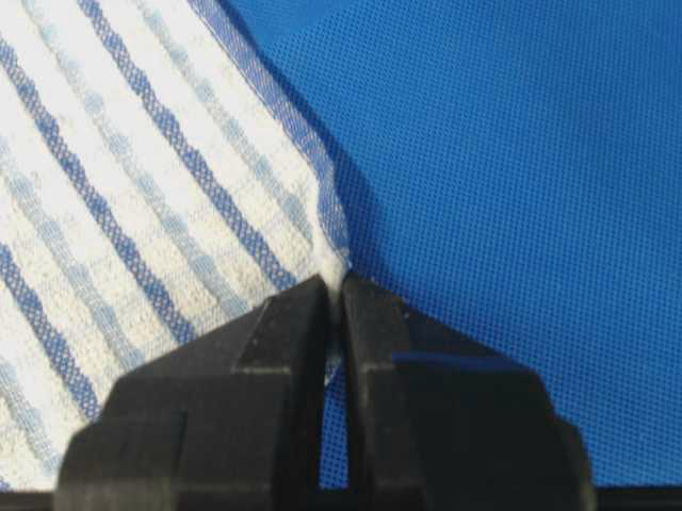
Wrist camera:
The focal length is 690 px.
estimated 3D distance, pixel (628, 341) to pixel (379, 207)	7.0cm
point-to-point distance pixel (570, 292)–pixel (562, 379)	2.2cm
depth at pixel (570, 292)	17.3cm
